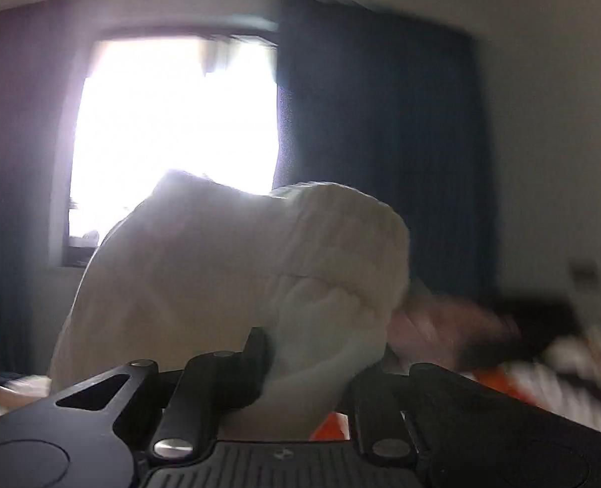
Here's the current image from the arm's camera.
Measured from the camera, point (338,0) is 192 centimetres away.
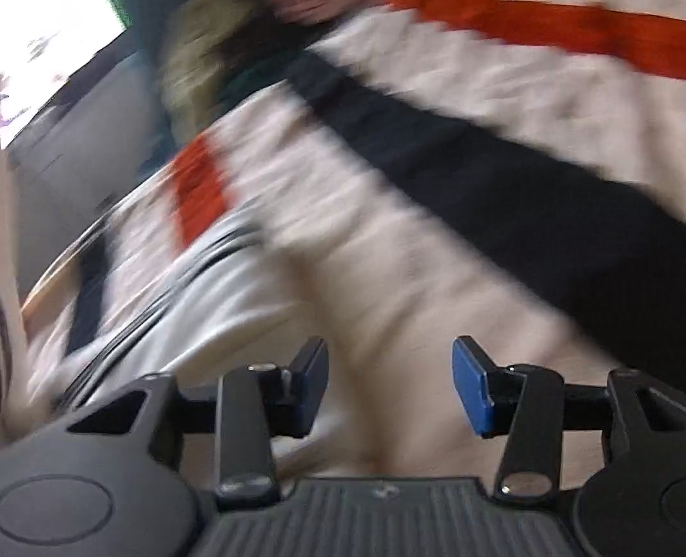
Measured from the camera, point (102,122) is 153 centimetres away.
